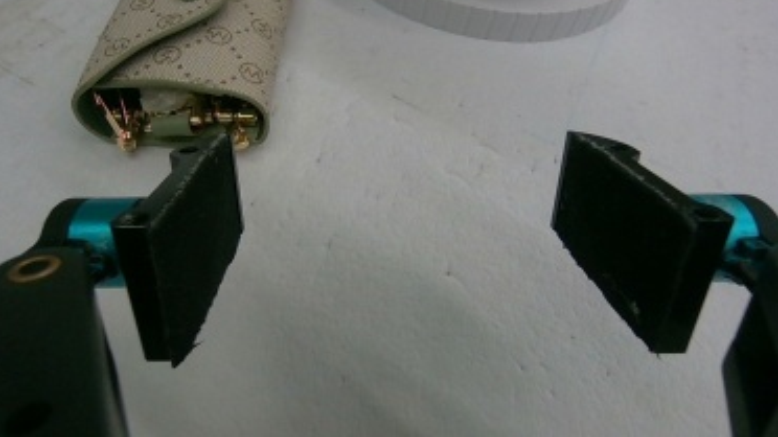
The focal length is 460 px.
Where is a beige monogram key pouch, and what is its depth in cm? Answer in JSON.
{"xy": [178, 76], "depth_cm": 14.0}
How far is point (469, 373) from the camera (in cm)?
12.3
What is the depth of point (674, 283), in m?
0.07
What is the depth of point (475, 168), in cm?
16.2
